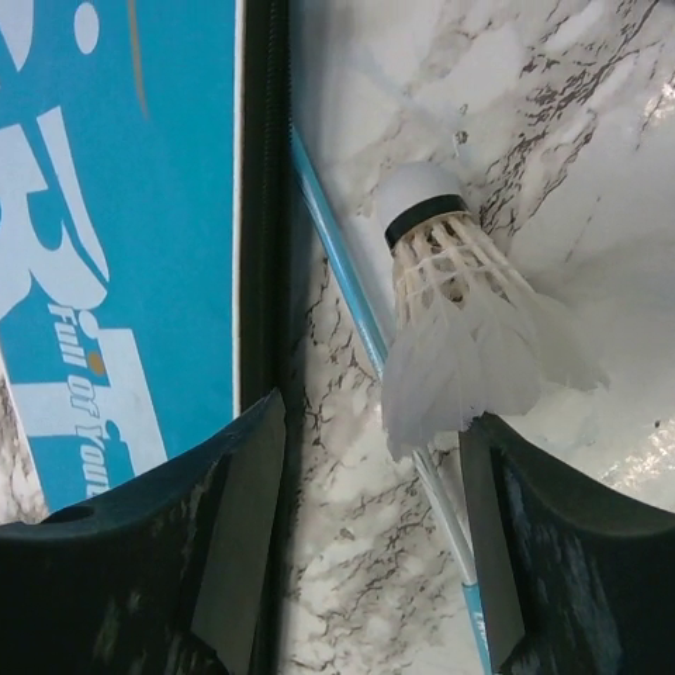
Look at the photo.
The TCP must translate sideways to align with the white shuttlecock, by 0.03m right.
